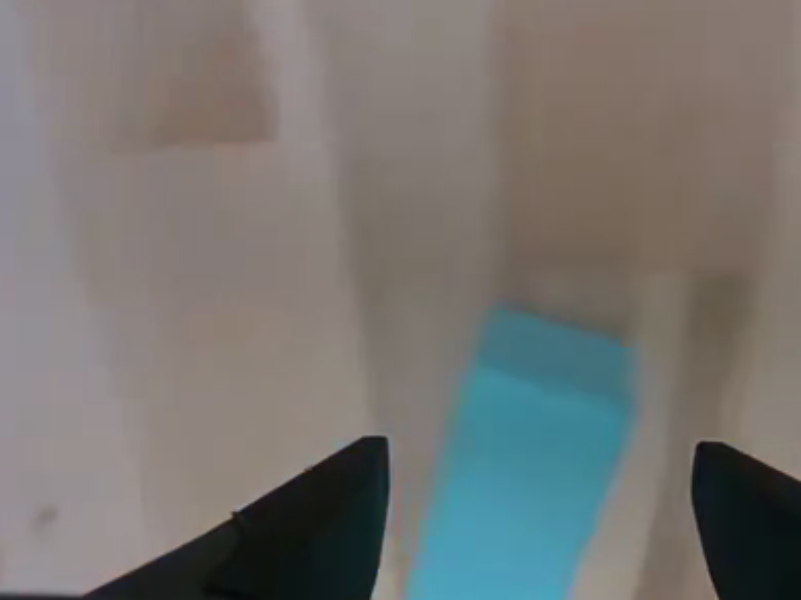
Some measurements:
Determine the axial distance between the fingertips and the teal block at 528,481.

About 0.5 inches along the axis.

